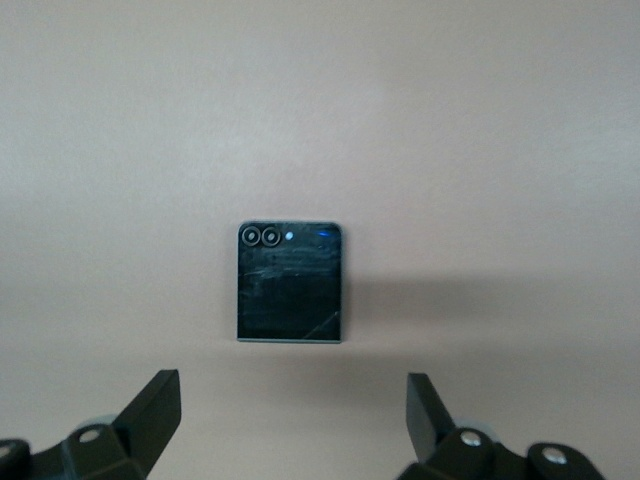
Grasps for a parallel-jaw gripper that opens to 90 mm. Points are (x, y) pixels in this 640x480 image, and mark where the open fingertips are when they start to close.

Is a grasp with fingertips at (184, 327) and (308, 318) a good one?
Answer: No

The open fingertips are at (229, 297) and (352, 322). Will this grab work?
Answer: Yes

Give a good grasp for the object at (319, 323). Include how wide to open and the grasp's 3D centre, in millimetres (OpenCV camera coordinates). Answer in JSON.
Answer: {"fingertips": [[227, 280], [355, 285]], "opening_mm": 90, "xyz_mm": [-22, 29, 271]}

